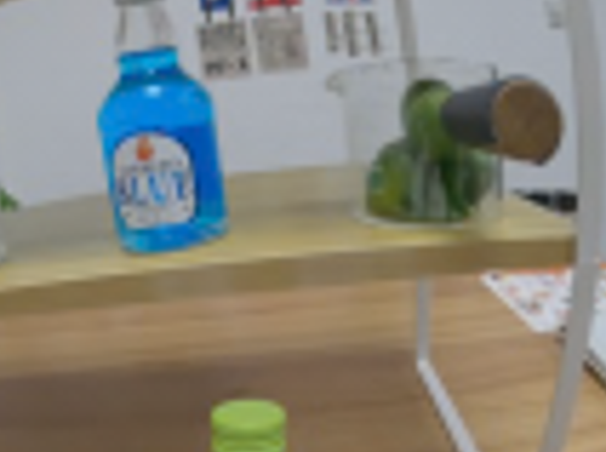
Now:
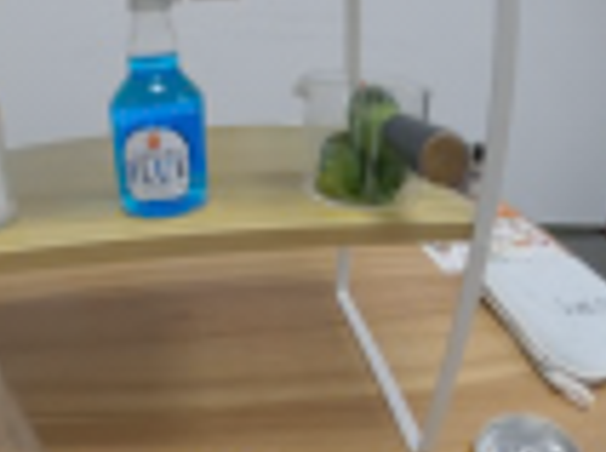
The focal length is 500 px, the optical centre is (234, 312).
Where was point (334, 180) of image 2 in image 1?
[388, 194]
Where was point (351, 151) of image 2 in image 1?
[407, 156]
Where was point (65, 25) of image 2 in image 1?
hidden
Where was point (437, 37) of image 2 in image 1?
hidden
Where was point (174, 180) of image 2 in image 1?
[175, 201]
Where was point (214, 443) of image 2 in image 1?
out of view
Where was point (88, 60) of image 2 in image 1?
hidden
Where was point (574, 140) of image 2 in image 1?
out of view
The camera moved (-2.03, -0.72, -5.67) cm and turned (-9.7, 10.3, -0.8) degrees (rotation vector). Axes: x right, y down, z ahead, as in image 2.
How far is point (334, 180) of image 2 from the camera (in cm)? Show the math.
Same point in image 1: (388, 194)
Lens distortion: too large to triangulate
Estimated depth ≈ 21.0 cm
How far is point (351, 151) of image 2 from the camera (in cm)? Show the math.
Same point in image 1: (407, 156)
Lens distortion: too large to triangulate
Estimated depth ≈ 19.9 cm
